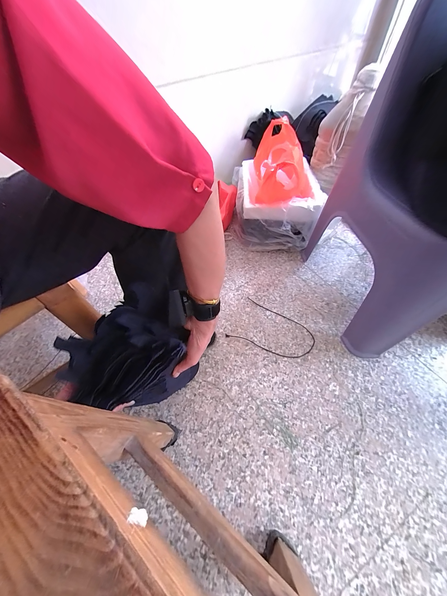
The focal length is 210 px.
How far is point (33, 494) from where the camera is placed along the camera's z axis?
10.8 centimetres

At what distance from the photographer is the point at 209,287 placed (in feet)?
1.050

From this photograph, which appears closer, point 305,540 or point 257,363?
point 305,540

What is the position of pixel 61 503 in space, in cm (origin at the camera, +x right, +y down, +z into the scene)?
(-8.1, 10.2, 10.5)

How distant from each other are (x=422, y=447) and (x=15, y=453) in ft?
2.143

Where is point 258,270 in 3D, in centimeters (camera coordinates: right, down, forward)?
(12.2, -9.8, 74.3)

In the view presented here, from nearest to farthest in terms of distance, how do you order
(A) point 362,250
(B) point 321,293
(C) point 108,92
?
(C) point 108,92
(B) point 321,293
(A) point 362,250

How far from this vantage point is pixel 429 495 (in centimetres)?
39.4

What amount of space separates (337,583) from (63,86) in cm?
68.1

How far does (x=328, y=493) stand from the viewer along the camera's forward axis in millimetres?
406

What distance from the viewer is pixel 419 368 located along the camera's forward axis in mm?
524

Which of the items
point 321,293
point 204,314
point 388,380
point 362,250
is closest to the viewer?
point 204,314

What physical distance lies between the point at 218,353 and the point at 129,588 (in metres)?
0.497

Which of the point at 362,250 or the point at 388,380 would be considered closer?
the point at 388,380

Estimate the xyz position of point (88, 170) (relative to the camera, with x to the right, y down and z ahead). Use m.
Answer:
(-0.100, -0.095, 0.158)

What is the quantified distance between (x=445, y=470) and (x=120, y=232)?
73.2cm

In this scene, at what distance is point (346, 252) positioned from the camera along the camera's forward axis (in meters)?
0.768

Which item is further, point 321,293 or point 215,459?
point 321,293

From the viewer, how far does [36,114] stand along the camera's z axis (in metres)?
0.123

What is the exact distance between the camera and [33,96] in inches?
4.60

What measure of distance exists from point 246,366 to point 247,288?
0.257 m

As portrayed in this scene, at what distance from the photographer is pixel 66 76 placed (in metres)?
0.119

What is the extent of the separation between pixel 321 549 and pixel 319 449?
0.471 ft
